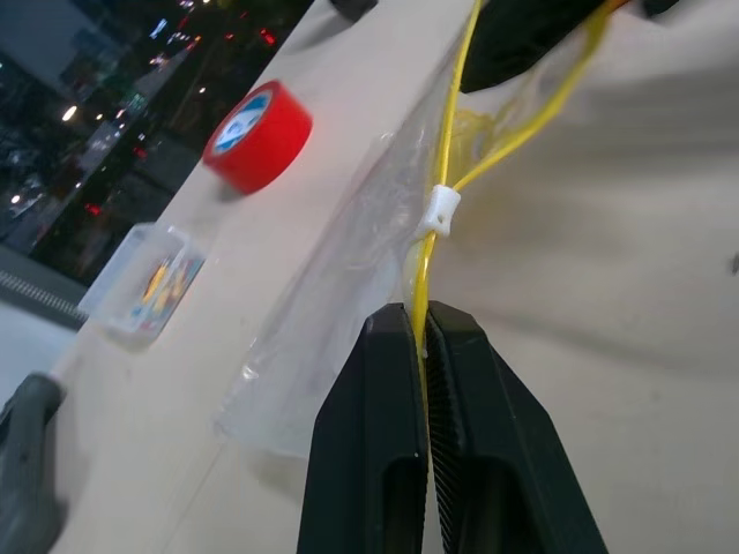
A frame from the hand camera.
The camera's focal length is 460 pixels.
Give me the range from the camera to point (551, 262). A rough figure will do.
approximately 19 cm
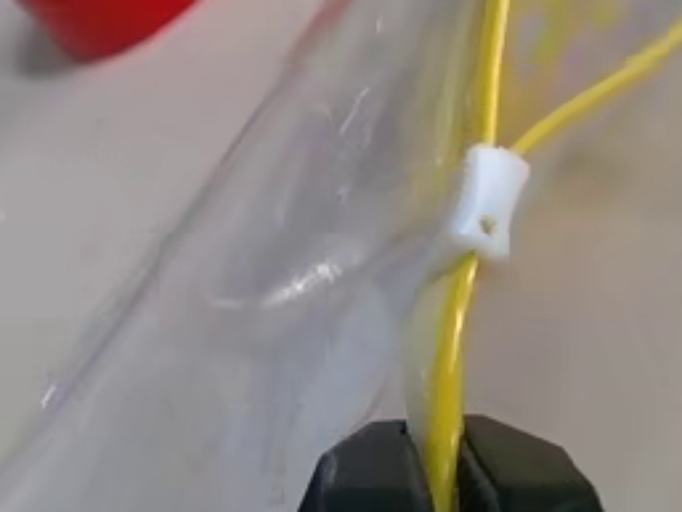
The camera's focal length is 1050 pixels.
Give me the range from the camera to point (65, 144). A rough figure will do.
approximately 39 cm
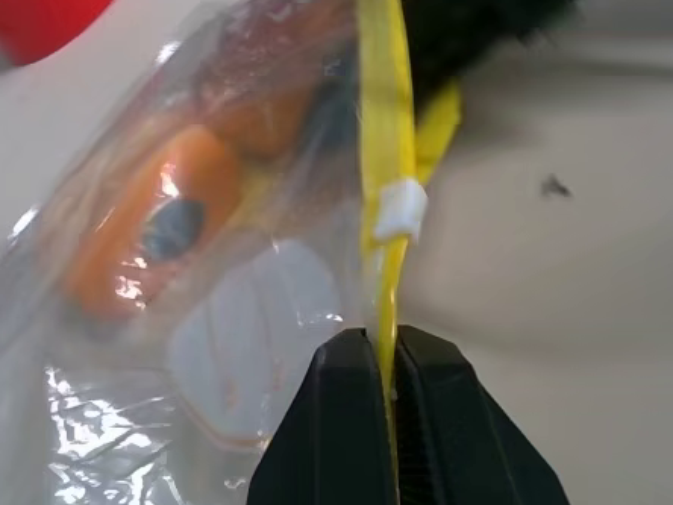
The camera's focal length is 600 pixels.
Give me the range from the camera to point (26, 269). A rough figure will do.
approximately 23 cm
